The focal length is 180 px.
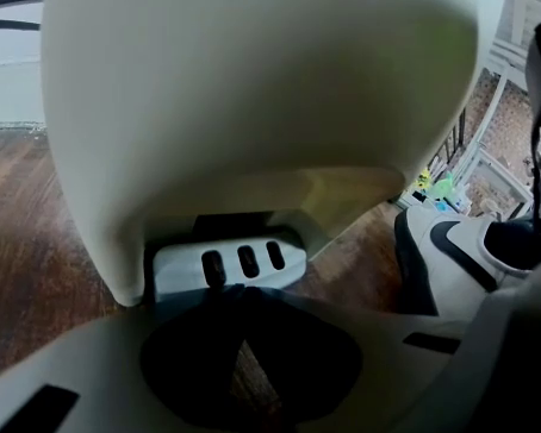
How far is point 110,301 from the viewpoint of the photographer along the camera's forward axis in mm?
82

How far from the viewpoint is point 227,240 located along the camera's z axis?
11.8 centimetres

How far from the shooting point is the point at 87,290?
77 mm

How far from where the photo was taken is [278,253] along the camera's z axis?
0.448ft

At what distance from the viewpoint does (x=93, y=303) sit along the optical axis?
7.4cm

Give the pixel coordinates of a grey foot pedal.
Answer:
(229,264)

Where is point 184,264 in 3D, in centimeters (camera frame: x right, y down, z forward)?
(-5.3, 3.1, 10.4)

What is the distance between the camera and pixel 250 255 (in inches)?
4.96

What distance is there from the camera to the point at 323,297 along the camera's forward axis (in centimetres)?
16.8

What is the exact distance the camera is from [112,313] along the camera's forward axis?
7.8 cm
